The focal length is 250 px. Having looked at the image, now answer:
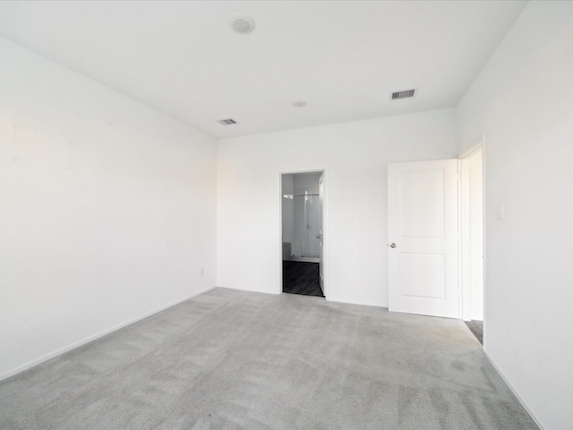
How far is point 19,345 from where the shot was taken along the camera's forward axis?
6.71 feet

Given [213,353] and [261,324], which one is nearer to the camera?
[213,353]

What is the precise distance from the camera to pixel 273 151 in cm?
429

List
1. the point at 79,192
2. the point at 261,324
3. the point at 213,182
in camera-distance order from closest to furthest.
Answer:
the point at 79,192 → the point at 261,324 → the point at 213,182

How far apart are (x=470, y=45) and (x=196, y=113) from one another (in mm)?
3097

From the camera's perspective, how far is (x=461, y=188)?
126 inches

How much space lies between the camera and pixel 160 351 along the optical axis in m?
2.37

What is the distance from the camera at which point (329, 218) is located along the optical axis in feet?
13.0

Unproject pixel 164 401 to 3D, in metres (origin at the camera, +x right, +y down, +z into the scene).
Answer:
(-0.87, 1.32, 1.74)

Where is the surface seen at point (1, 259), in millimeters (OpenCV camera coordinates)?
(-2303, 358, 1944)

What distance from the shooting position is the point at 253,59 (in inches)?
89.6

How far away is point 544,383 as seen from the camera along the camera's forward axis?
1543mm

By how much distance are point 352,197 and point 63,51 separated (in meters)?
3.61

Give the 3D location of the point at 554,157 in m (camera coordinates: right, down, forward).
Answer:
(1.50, -0.32, 1.46)

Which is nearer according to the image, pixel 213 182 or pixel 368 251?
pixel 368 251

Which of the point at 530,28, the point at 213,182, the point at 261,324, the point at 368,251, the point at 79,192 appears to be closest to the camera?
the point at 530,28

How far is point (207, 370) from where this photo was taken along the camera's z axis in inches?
83.1

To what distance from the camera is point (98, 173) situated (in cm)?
265

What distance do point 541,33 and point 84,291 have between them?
4.21m

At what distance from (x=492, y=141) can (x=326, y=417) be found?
2.56 metres

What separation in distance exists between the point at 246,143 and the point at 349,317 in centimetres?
326

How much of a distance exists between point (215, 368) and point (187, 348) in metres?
0.46

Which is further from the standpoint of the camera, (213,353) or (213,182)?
(213,182)
